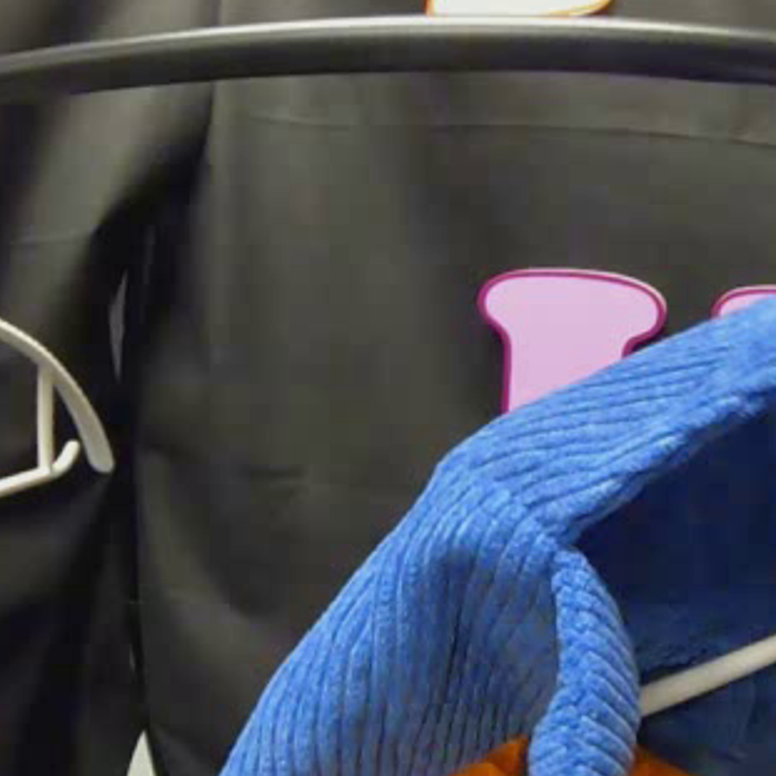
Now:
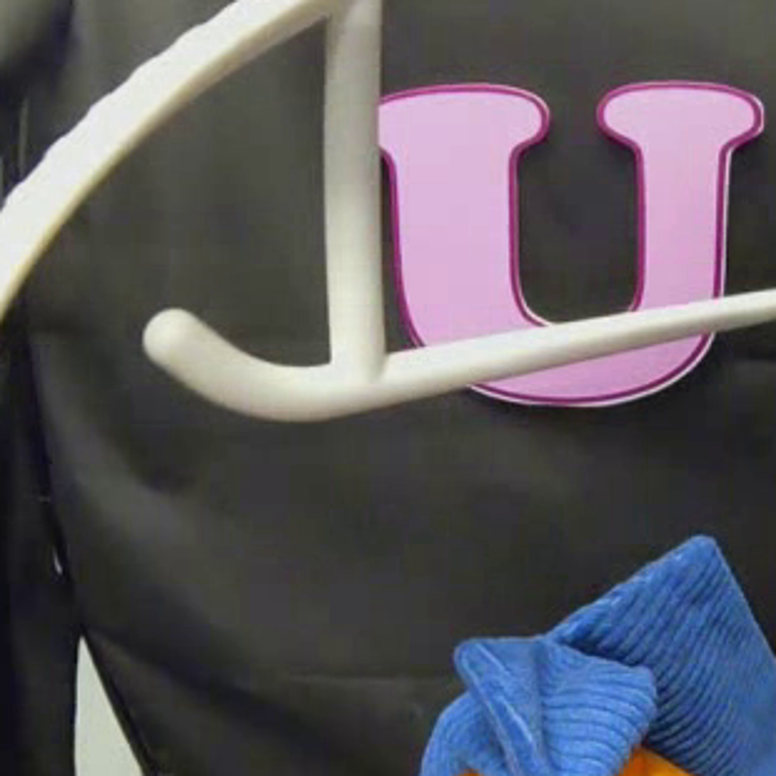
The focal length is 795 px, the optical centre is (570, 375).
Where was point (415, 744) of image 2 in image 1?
out of view
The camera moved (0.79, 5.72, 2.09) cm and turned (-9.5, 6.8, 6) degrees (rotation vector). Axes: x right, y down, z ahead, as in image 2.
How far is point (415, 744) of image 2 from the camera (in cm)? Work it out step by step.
Match in image 1: out of view, so can't triangulate
Estimated depth: about 71.4 cm
